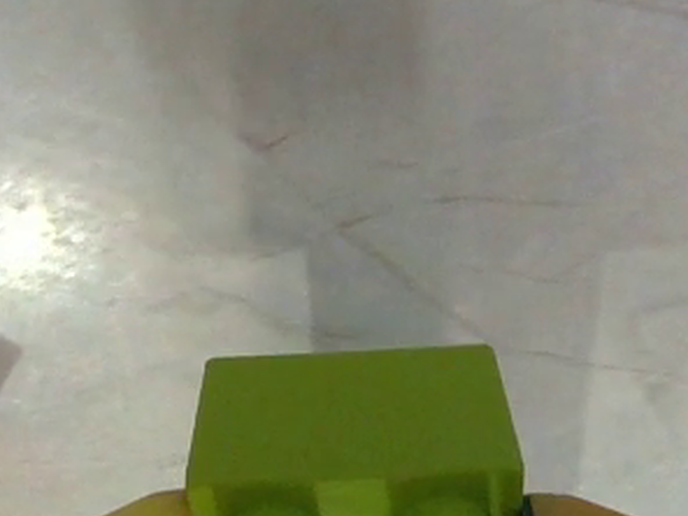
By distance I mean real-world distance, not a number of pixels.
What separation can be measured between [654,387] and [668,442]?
1.1cm

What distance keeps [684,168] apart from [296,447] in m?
0.063

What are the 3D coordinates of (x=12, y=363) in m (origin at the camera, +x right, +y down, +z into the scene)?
(-0.047, 0.015, 0.130)

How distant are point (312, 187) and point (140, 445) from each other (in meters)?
0.049

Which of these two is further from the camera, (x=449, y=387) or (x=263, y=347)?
(x=263, y=347)

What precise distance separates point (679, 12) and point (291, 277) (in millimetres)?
59

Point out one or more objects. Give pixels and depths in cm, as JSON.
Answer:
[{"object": "lime-green lego", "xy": [354, 421], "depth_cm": 8.9}]

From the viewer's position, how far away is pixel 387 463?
0.084 meters

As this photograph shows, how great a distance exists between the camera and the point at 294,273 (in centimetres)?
12.3

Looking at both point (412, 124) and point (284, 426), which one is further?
point (412, 124)

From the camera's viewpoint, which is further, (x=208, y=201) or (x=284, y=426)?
(x=208, y=201)

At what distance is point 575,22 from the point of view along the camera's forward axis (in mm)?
107

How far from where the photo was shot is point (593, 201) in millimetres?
118

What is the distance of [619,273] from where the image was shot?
0.123 meters

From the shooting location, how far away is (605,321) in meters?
0.127

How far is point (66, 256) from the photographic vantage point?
0.398ft

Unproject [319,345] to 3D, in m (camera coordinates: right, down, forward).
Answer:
(-0.003, 0.012, 0.129)

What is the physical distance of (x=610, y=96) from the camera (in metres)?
0.111
